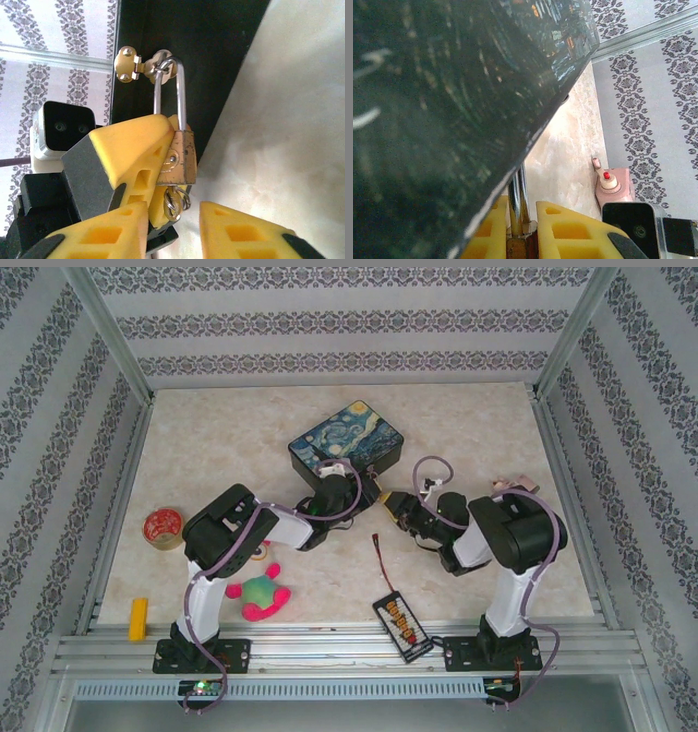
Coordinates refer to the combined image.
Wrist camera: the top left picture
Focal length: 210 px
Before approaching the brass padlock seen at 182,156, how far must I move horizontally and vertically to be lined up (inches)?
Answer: 0.2 inches right; 0.8 inches up
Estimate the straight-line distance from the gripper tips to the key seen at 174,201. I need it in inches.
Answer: 0.8 inches
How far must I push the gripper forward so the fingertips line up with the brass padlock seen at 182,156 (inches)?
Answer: 0.6 inches
